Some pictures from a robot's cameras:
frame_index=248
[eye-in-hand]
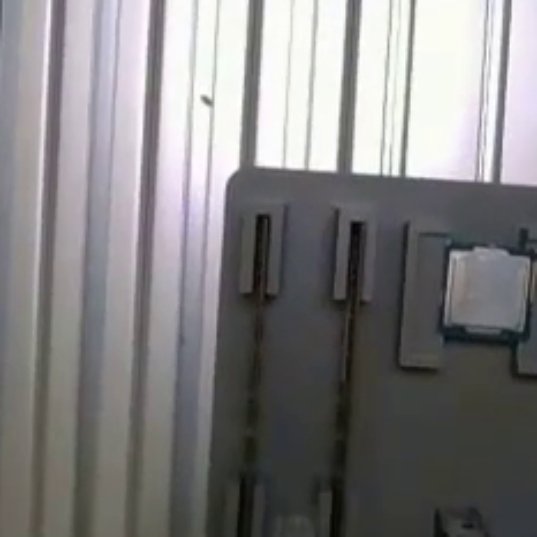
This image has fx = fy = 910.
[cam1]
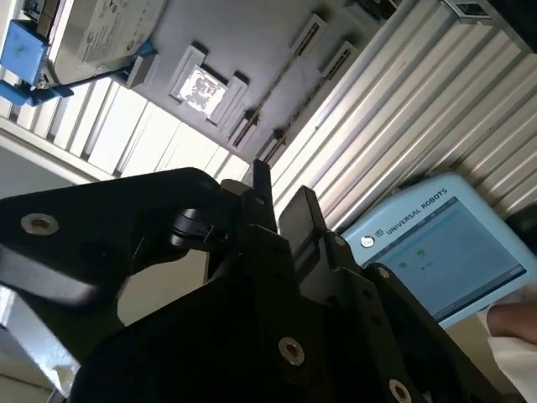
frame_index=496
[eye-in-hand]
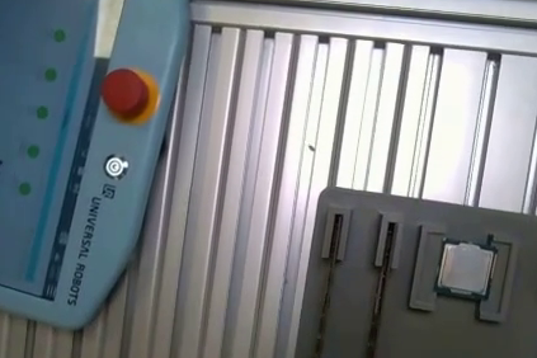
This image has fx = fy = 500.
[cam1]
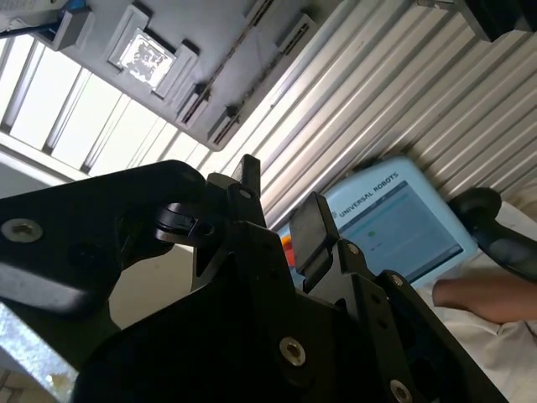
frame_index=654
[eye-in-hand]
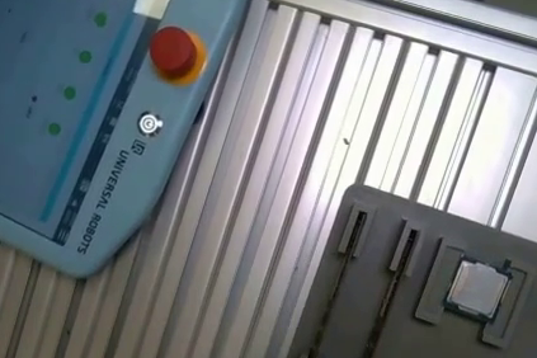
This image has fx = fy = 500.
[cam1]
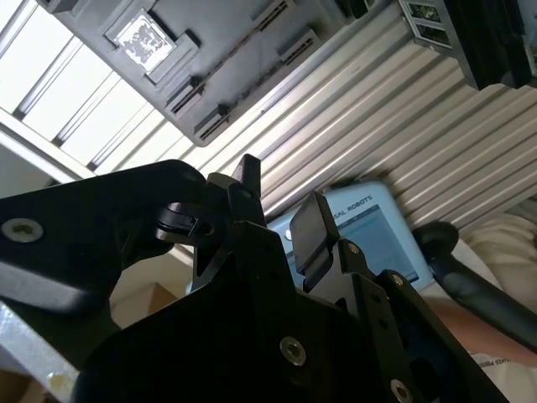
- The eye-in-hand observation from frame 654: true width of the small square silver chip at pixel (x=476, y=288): 3.4 centimeters.
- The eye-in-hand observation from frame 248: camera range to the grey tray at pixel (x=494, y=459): 36.9 centimeters.
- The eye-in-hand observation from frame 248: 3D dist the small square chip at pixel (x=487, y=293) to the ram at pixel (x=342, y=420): 7.6 centimeters.
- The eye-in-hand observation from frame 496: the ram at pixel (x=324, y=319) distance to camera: 35.2 centimeters.
